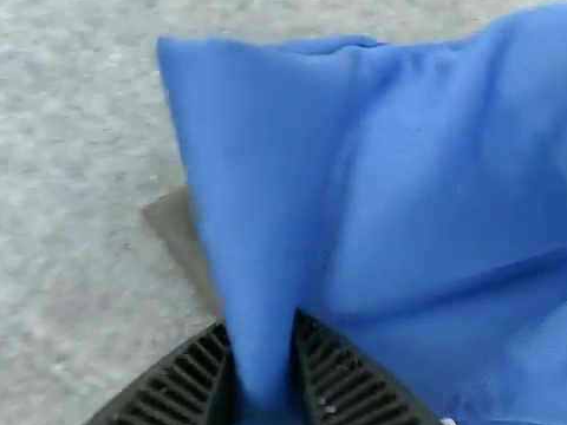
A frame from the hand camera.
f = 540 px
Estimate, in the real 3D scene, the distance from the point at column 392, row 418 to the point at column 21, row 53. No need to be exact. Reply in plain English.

It comes to 25 cm.

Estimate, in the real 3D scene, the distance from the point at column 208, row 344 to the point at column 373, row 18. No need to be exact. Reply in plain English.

It comes to 26 cm.

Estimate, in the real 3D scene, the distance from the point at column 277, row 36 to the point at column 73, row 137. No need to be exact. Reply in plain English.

It comes to 12 cm.

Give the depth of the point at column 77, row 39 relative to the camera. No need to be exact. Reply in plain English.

Its depth is about 27 cm.

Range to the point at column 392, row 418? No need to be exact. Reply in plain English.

About 9 cm.

